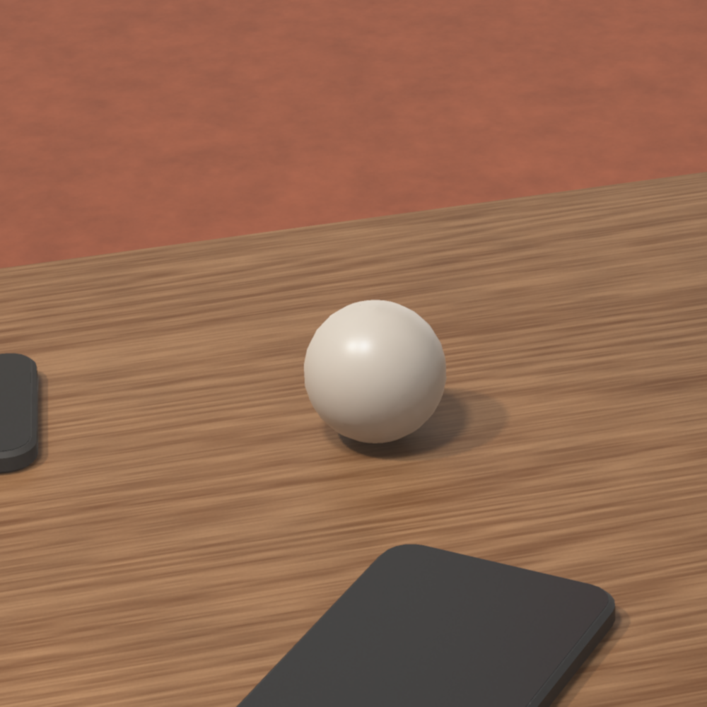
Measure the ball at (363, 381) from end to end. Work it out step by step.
Real size: about 4.7 cm
Edge pixels: (324, 421), (425, 321)
Apparent size = sqrt((425 - 324)^2 + (421 - 321)^2) = 142 px
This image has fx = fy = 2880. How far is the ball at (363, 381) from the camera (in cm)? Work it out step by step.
Distance = focal length * real size / apparent size = 2880 * 4.7 / 142 = 95.3 cm
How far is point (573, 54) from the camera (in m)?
3.747
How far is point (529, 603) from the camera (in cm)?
85.0
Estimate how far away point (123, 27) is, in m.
3.904
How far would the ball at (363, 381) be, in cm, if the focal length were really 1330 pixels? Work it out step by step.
Distance = focal length * real size / apparent size = 1330 * 4.7 / 142 = 44.0 cm
